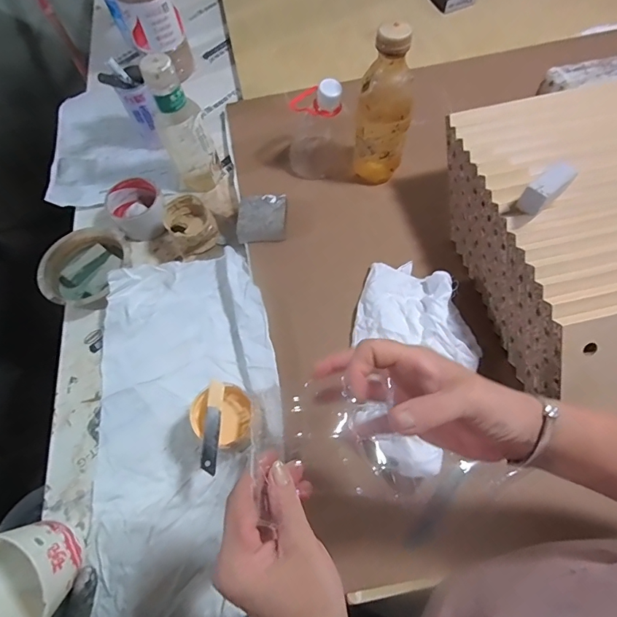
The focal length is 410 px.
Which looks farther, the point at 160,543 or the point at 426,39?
the point at 426,39

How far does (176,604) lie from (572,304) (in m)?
0.504

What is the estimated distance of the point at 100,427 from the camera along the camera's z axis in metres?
0.525

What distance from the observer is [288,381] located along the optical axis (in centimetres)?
49.9

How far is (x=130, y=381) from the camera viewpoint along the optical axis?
53.6cm

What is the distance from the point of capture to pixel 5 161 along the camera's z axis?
142.4cm

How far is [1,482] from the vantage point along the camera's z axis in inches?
55.19

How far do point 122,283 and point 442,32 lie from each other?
2.509 ft

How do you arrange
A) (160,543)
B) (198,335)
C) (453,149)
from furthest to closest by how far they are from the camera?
(198,335) > (453,149) > (160,543)

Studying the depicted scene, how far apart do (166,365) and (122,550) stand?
21.5 cm

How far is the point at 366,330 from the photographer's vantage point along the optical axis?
50.9cm

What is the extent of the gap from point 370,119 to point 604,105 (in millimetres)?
289

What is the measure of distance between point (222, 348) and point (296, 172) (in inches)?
11.86

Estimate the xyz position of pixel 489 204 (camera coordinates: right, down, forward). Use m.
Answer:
(0.206, -0.119, 0.474)

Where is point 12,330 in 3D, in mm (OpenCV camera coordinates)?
(-1140, 86, 1596)

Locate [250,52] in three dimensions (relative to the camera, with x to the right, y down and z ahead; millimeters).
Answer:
(-113, -498, 808)

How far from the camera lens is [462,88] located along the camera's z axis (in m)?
0.748

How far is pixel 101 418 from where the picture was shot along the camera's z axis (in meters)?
0.528

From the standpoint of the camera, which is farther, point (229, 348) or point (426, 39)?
point (426, 39)

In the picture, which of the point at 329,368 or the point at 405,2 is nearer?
the point at 329,368

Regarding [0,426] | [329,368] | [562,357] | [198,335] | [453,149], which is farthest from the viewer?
[0,426]

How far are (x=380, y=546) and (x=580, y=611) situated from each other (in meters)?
0.247

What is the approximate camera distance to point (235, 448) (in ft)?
1.598
